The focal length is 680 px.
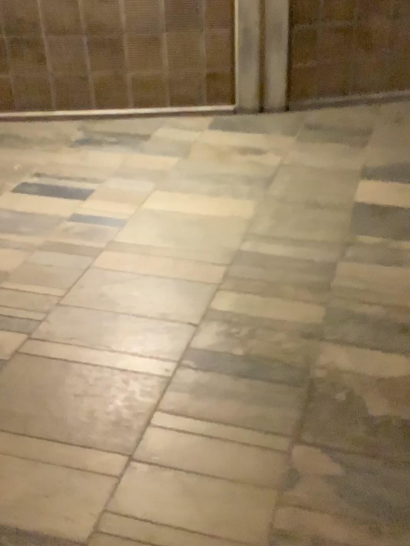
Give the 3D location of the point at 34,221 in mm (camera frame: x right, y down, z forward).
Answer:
(-847, -257, 3388)

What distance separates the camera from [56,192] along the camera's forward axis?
3.66 meters

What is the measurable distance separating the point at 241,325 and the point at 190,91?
245 cm

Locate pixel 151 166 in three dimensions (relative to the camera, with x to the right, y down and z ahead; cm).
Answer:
(-31, -62, 392)

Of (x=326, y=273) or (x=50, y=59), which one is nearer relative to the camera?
(x=326, y=273)

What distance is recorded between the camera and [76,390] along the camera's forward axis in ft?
7.69

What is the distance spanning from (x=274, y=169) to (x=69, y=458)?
2.23m

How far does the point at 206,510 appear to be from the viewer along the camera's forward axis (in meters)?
1.90

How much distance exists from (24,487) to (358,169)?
2559 mm

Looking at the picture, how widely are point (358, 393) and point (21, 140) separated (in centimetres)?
294

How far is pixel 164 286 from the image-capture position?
286cm

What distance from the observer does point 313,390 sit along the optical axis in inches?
90.4

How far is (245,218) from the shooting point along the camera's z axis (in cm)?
334

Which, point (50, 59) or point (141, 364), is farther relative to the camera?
point (50, 59)

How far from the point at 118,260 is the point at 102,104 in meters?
1.93

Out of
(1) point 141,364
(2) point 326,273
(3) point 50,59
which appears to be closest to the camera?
(1) point 141,364

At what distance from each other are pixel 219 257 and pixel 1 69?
2.39 metres

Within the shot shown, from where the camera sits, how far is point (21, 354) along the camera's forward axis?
99.1 inches

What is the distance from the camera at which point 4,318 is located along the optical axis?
8.89 ft

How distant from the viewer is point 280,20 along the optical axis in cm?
432

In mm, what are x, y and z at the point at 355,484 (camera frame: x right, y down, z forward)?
(424, 591, 1951)

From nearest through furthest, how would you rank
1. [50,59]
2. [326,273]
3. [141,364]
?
[141,364], [326,273], [50,59]
